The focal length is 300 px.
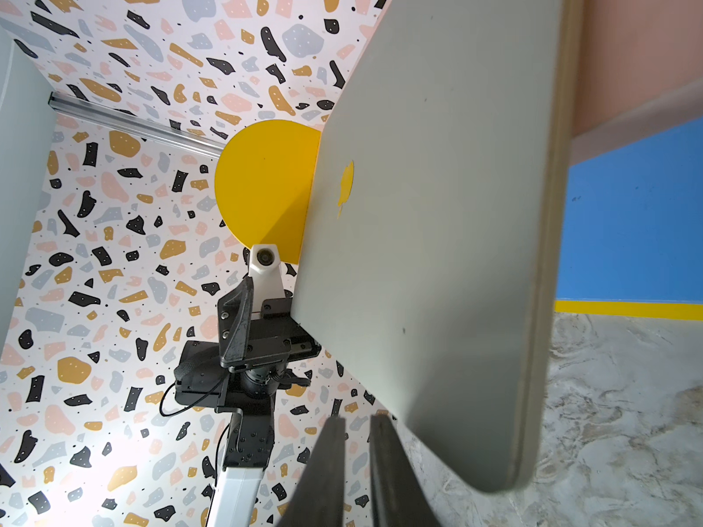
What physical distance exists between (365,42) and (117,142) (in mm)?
649

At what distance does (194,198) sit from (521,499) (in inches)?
35.30

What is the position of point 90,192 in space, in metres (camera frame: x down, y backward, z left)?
(-0.154, -0.699, 0.605)

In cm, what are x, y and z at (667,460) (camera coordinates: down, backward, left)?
(20.7, -32.5, -35.6)

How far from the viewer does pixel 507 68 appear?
0.258ft

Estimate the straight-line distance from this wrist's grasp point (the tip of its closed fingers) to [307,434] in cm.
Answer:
84.1

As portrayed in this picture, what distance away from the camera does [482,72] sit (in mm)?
89

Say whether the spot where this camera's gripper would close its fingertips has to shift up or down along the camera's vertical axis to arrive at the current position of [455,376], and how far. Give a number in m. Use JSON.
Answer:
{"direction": "up", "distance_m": 0.022}

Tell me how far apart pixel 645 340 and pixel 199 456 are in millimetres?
911

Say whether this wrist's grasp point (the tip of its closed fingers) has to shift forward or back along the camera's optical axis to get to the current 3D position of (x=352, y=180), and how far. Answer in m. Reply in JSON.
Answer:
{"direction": "forward", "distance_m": 0.109}

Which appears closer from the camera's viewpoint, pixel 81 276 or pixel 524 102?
pixel 524 102

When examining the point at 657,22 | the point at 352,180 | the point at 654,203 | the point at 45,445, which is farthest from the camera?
the point at 45,445

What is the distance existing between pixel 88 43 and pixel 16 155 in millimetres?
274

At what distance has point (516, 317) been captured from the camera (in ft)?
0.219

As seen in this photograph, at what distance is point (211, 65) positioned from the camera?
506mm

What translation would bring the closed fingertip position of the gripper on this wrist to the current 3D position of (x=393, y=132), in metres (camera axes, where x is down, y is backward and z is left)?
(-0.113, -0.055, -0.019)

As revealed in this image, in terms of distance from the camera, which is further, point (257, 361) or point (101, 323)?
point (101, 323)

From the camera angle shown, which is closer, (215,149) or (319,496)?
(319,496)

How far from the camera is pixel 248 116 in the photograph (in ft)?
2.053

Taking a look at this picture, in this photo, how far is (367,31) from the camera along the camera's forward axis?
0.390m

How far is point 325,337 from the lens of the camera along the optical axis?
19.5cm

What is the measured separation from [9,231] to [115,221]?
16.7cm

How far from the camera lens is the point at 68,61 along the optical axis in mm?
557

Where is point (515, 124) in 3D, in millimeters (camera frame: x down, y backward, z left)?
(-32, -73, -41)

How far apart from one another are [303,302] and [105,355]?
27.32 inches

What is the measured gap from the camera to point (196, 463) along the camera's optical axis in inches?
29.22

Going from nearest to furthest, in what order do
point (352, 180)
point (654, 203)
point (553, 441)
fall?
point (352, 180), point (654, 203), point (553, 441)
